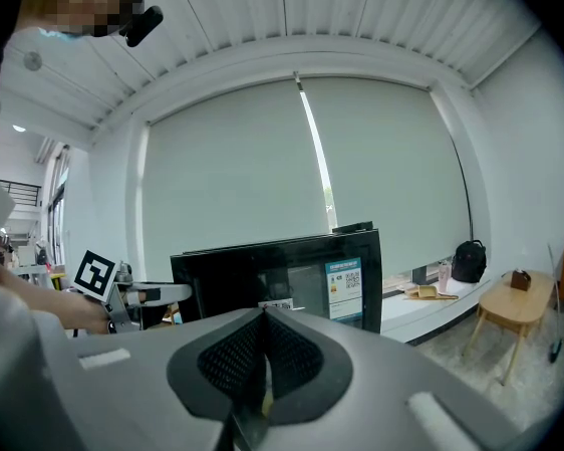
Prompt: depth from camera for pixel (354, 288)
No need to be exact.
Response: 0.26 metres

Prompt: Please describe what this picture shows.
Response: The picture shows a wide-angle view of a bright room with large covered windows, a dark glossy appliance-like object bearing a label, a gripper in the foreground, and a wooden table to the right.

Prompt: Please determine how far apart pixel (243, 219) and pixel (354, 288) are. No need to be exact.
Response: 1.01 metres

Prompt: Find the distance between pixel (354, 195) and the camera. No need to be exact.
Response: 1.13 metres

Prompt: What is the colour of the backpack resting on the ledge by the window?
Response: The backpack is black.

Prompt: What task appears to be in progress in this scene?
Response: A gripper appears to be positioned in front of a dark, box-like appliance, though the exact task is unclear.

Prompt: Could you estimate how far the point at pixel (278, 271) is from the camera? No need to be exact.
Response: 0.25 metres

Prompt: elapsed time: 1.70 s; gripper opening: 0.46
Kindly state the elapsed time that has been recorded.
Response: 1.70 s

